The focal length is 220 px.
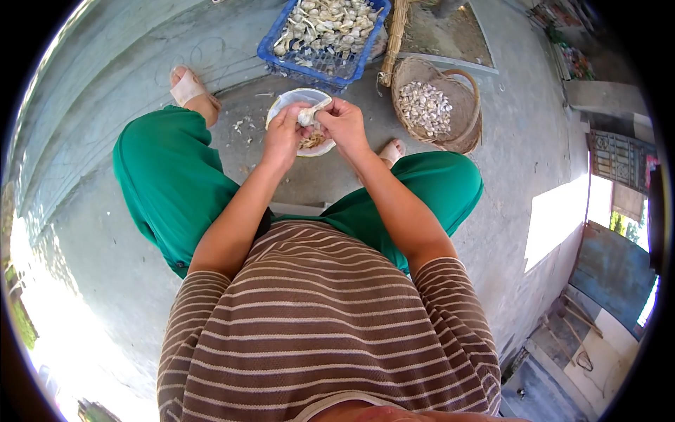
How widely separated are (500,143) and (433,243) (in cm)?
111.1

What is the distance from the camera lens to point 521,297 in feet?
4.866

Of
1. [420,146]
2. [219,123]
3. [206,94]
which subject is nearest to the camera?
[206,94]

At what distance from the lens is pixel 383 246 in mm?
441

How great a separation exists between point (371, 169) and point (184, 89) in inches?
22.62

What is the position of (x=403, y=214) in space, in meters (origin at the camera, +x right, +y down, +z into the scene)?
(0.116, -0.009, 0.343)

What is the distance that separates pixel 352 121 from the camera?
33.1 centimetres

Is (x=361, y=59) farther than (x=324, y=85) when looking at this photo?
No

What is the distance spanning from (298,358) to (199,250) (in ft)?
0.771

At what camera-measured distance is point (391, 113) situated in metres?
0.772

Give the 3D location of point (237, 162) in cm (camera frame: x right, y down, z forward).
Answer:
(-36.1, -21.6, 74.3)

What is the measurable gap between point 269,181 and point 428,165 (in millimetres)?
308

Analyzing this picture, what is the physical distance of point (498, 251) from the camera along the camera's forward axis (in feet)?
3.840

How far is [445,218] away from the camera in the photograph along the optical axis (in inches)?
14.76

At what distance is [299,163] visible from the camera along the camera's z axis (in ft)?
2.559

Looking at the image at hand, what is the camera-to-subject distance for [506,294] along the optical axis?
54.06 inches

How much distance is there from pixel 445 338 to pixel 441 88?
955mm

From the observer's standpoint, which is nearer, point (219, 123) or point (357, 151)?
point (357, 151)

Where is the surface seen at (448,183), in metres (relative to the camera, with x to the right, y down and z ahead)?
(0.219, -0.069, 0.365)

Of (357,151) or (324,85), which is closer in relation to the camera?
(357,151)

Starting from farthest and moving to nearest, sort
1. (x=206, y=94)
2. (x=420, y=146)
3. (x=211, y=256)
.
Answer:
1. (x=420, y=146)
2. (x=206, y=94)
3. (x=211, y=256)

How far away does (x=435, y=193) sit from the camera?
371mm

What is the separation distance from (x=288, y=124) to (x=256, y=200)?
0.137m
